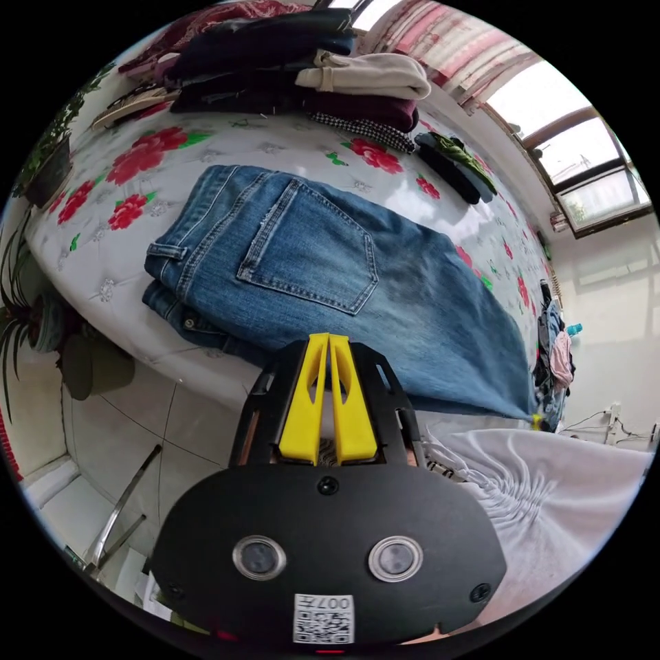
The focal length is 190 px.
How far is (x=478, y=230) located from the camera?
0.427 meters

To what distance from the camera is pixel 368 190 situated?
0.955ft

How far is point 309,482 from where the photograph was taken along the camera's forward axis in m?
0.047

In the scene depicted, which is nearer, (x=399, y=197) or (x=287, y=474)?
(x=287, y=474)

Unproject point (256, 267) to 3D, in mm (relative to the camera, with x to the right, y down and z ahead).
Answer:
(-72, -65, 170)

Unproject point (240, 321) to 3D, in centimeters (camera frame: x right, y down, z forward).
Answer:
(-8.0, -1.3, 16.0)

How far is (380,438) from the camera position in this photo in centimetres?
6.5

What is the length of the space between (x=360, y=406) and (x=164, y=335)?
0.217 m

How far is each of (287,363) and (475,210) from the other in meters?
0.742

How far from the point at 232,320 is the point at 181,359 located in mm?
87

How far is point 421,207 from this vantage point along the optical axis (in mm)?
336

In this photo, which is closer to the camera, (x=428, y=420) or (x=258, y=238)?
(x=258, y=238)

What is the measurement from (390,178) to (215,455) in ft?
4.270

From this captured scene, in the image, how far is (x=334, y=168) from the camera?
0.275 metres

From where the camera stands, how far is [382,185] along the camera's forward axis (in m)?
0.307

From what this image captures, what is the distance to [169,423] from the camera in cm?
72.8

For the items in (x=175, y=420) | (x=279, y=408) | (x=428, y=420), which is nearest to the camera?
(x=279, y=408)

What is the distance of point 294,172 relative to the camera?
24.8cm

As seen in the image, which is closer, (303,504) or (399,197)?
(303,504)

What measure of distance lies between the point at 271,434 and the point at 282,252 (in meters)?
0.170

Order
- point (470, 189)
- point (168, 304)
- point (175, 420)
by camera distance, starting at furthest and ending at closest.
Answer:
point (175, 420)
point (470, 189)
point (168, 304)

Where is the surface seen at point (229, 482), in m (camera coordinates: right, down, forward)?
(-0.031, 0.044, 0.044)

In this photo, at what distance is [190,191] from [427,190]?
493mm
